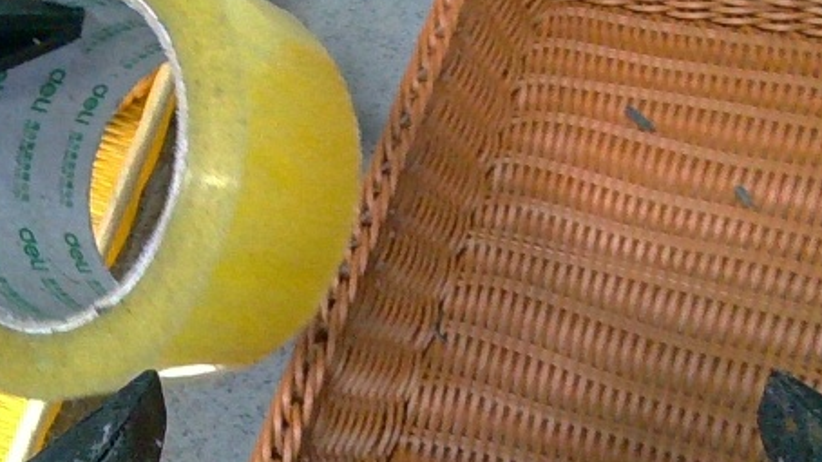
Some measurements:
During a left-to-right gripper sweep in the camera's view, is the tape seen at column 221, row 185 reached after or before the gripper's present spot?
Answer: before
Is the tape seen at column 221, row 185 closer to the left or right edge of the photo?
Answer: left
